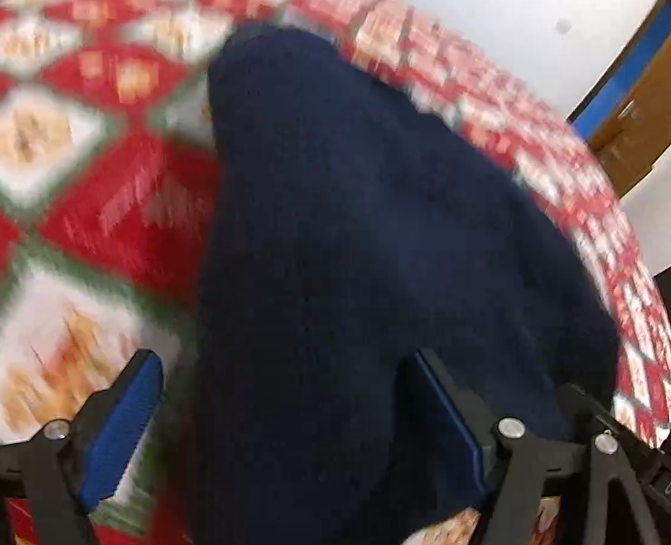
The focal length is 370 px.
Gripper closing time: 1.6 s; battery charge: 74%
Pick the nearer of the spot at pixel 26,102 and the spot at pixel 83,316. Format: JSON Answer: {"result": "spot at pixel 83,316"}
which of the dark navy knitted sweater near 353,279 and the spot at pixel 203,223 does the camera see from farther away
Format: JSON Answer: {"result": "spot at pixel 203,223"}
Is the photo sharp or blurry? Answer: The photo is blurry, with the pattern of the cloth looking smeared.
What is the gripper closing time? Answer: 1.6 s
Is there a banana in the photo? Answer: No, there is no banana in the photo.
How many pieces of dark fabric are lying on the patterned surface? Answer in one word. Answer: One
